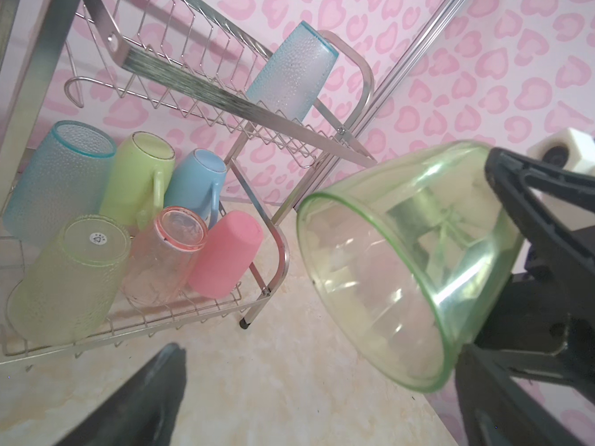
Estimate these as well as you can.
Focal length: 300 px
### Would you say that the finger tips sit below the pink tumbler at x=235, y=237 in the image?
yes

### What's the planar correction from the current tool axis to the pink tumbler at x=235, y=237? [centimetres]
10.2 cm left, 13.6 cm down

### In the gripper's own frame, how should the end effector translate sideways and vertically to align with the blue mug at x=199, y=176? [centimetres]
17.1 cm left, 9.6 cm down

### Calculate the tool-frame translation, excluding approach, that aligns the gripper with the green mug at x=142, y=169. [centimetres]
21.9 cm left, 6.1 cm down

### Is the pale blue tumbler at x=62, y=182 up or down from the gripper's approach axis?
down

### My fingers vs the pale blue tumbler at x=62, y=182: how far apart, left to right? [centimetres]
25.1 cm left

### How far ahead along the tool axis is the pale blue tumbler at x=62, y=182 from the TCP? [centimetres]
21.2 cm

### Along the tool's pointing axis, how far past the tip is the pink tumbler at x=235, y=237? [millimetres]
259 mm

